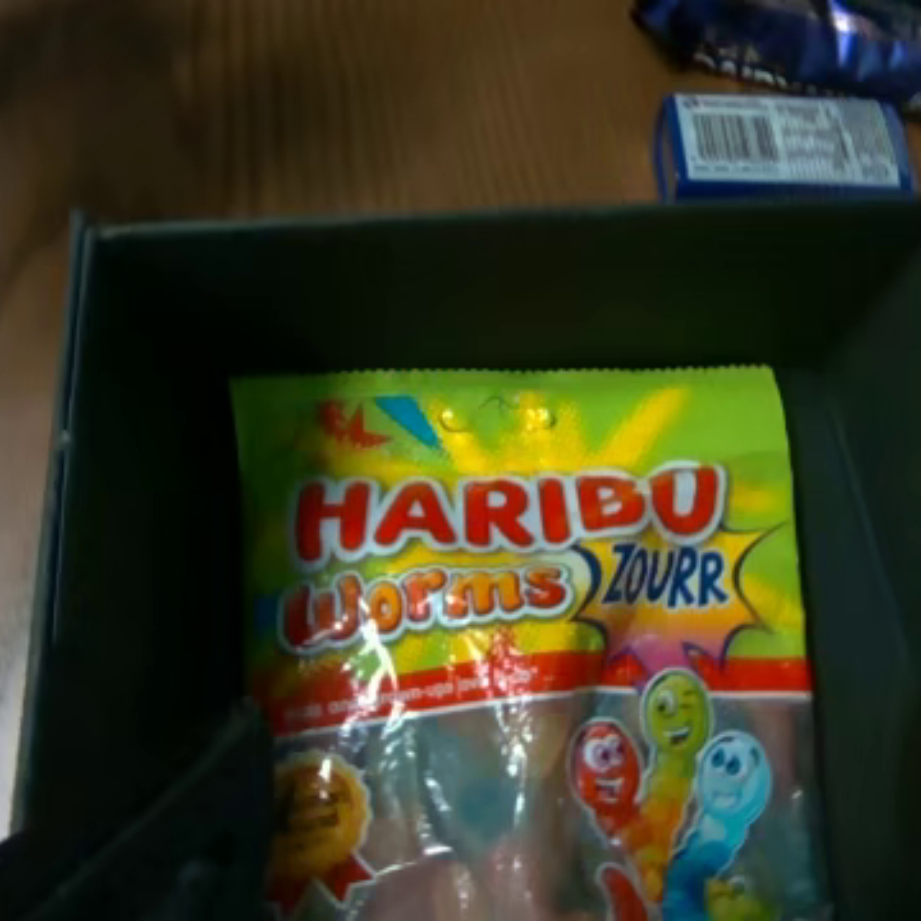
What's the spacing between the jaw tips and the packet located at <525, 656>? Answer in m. 0.10
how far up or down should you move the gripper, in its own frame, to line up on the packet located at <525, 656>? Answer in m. 0.05 down
